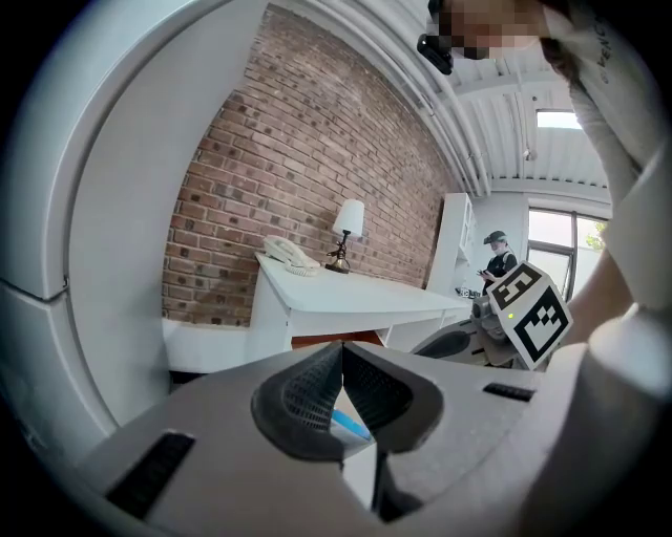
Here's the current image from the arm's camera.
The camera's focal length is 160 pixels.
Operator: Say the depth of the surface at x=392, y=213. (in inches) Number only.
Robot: 45.4
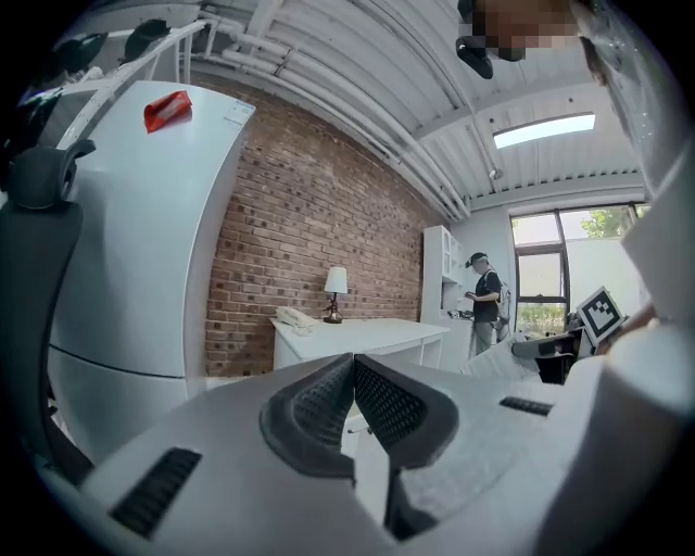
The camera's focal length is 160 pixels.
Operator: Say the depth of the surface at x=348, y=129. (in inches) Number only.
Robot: 52.3
